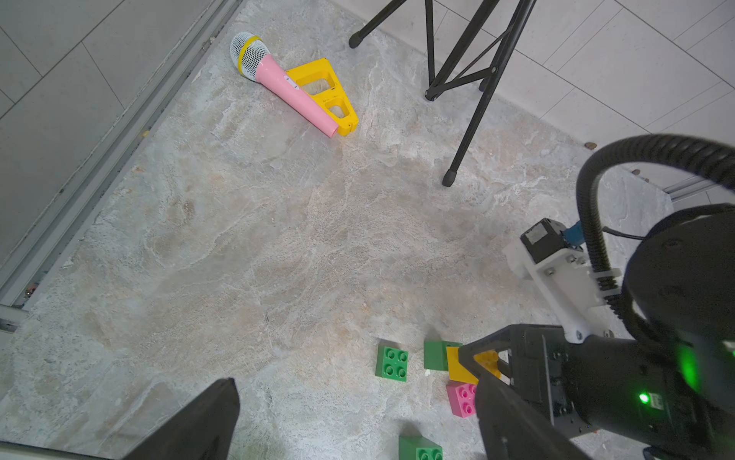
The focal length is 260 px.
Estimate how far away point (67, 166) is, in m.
0.29
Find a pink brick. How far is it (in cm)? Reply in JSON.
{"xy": [460, 391], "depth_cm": 30.8}
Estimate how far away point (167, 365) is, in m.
0.24
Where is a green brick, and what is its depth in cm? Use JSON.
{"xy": [391, 368], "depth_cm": 29.4}
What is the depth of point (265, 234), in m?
0.31
